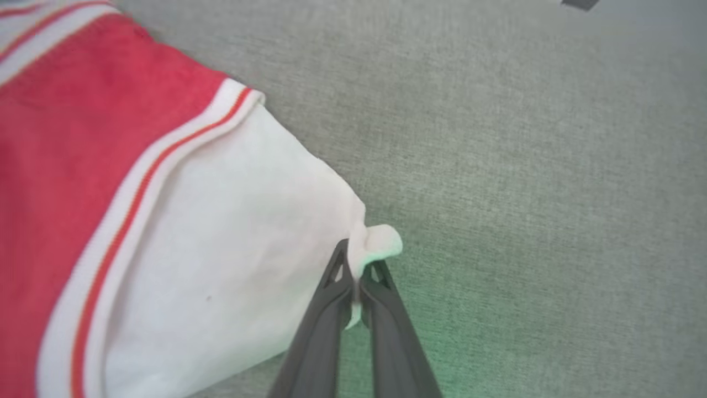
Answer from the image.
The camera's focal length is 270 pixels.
Locate a white sleeve with one point. Answer: (220, 232)
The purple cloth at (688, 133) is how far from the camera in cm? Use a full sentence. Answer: I don't see the purple cloth anywhere in the frame.
